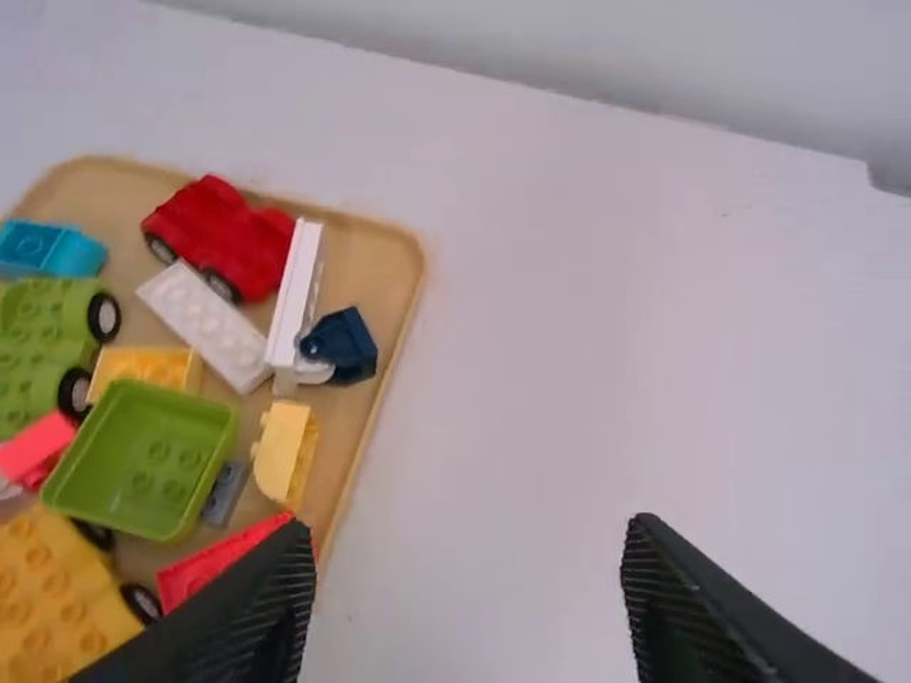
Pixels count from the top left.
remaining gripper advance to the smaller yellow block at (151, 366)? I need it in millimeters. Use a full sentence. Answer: Looking down the gripper's axis, the fingertips are behind the smaller yellow block at (151, 366) by 190 millimetres.
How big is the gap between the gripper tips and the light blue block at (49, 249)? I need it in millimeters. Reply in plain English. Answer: Distance from the fingertips to the light blue block at (49, 249): 354 millimetres.
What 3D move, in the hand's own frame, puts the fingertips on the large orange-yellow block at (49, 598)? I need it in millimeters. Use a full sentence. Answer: You'd move 182 millimetres to the left, 130 millimetres down and 96 millimetres forward.
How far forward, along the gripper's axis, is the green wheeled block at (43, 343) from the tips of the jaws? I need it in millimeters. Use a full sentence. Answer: The along-axis distance from the fingertips to the green wheeled block at (43, 343) works out to 196 millimetres.
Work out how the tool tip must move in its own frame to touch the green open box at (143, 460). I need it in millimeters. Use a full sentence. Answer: Shift 158 millimetres to the left, 95 millimetres down and 146 millimetres forward.
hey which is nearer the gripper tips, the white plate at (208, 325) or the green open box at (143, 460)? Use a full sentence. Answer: The hand is nearer to either the white plate at (208, 325) or the green open box at (143, 460), and that one is the green open box.
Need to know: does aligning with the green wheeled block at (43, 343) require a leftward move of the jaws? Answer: yes
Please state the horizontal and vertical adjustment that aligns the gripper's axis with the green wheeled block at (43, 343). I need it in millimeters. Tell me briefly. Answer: You'd move 229 millimetres to the left and 56 millimetres down.
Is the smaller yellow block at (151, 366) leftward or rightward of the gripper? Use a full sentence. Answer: The smaller yellow block at (151, 366) lies to the gripper's left.
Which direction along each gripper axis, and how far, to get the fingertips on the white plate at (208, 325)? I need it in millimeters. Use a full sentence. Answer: Move the gripper 149 millimetres to the left, 56 millimetres down and 221 millimetres forward.
